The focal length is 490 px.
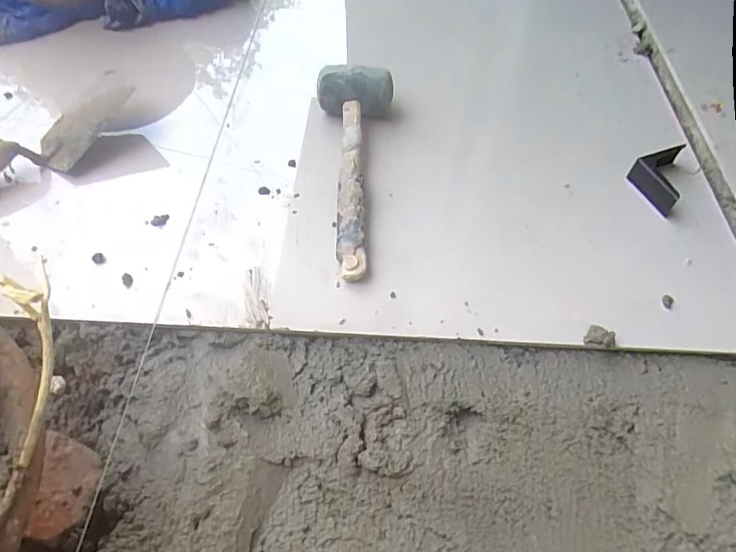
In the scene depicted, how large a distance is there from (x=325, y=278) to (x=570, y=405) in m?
0.26

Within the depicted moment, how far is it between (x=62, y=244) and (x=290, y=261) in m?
0.24

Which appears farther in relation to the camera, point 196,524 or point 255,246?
point 255,246

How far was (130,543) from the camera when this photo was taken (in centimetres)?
36.9

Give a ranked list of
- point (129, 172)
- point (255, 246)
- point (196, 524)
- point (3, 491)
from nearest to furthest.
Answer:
point (3, 491) < point (196, 524) < point (255, 246) < point (129, 172)

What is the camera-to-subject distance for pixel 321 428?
420 millimetres

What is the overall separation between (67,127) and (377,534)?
59.0cm

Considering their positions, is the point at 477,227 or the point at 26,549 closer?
the point at 26,549

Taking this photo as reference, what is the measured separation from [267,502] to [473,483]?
164 millimetres

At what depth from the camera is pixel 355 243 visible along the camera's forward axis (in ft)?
1.64

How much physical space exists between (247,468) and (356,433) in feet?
0.30

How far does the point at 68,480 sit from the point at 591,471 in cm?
43.5

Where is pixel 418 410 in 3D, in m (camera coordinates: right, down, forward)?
(0.044, 0.117, 0.430)

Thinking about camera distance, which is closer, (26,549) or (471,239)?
(26,549)

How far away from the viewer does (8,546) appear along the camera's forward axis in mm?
284

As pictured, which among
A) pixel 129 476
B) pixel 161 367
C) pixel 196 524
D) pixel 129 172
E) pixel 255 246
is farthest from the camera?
pixel 129 172

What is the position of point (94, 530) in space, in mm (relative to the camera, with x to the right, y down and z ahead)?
(-216, 201, 387)

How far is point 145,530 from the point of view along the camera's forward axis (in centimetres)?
37.4

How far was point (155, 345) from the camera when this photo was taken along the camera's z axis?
469mm

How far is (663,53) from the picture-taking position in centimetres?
71.7

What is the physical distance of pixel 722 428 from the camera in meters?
0.42

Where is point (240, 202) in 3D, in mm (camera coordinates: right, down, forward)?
(-144, -83, 556)

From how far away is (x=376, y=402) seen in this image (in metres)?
0.43
